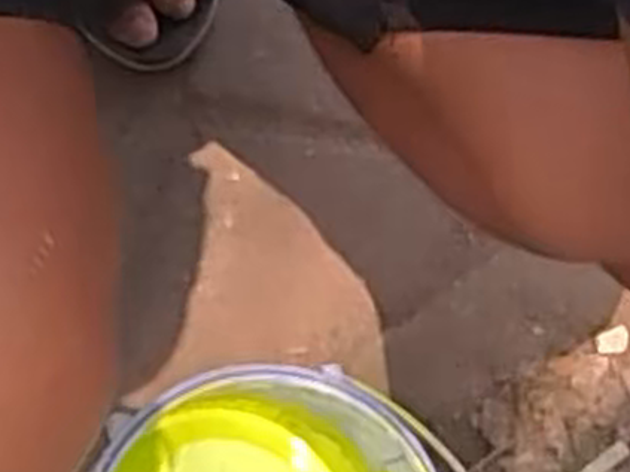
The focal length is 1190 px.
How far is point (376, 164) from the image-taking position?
81.6cm

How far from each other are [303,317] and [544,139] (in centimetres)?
31.4

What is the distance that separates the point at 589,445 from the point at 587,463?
0.038 feet

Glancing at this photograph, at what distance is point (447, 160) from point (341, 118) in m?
0.266

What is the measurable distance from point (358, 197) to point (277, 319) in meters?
0.100

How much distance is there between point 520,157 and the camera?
1.666 feet

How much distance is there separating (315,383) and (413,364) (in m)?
0.209

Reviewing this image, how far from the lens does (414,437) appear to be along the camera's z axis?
1.895ft

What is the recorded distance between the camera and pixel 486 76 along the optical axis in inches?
19.41

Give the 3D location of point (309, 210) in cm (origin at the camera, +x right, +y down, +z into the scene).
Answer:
(-0.4, -1.6, 80.1)

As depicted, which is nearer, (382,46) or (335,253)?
(382,46)

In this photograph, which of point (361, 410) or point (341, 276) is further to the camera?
point (341, 276)

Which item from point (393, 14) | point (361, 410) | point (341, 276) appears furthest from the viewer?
point (341, 276)

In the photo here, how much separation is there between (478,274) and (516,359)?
0.197 ft

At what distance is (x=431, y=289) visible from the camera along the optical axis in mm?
793

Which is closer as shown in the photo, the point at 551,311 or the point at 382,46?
the point at 382,46

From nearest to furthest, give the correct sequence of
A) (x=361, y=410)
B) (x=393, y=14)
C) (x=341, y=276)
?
(x=393, y=14) → (x=361, y=410) → (x=341, y=276)

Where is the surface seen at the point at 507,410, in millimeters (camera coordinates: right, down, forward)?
(122, 111, 772)

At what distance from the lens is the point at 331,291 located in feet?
2.583

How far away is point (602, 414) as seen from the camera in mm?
789

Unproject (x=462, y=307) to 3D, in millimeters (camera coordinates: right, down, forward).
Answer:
(95, 47, 789)

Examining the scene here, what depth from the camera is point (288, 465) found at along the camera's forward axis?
755mm

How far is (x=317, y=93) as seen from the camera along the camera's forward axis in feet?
2.687
